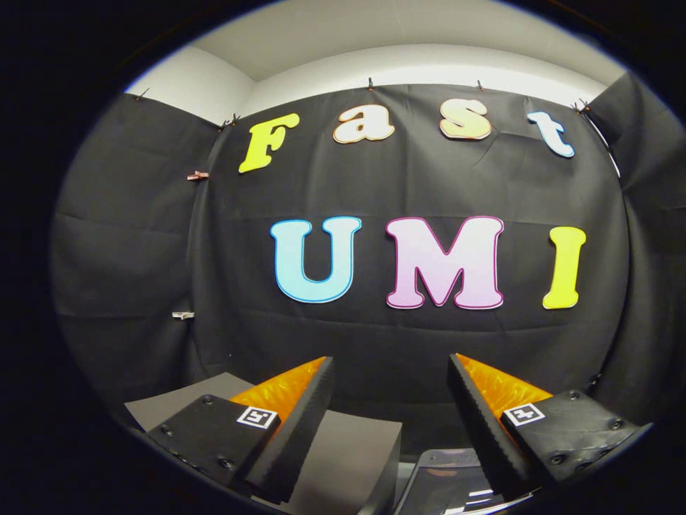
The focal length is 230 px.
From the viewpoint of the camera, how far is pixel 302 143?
0.81 metres

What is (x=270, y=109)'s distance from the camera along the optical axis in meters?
0.91

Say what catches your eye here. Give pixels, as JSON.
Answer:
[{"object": "grey flat-topped block", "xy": [347, 450]}, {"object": "white wall", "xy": [421, 61]}]

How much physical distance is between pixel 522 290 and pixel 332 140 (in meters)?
0.89

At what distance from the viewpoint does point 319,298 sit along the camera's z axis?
0.73 m

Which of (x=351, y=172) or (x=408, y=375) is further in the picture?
(x=351, y=172)

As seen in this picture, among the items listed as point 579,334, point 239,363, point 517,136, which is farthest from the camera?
point 239,363

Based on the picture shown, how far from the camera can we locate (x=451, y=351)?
23.13 inches

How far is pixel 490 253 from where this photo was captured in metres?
0.57

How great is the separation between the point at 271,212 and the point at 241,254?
0.23m

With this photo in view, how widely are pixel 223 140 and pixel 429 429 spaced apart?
71.71 inches

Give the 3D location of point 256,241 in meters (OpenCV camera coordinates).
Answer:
(-0.331, -0.069, 0.832)

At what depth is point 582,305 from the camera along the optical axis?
17.01 inches

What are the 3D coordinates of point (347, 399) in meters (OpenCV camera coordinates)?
(-0.017, 0.588, 0.688)

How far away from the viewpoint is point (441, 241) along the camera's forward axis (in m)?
0.62

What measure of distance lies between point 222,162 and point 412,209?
98.6cm

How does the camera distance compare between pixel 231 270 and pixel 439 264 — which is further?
pixel 231 270

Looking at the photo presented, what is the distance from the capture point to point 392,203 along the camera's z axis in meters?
0.68
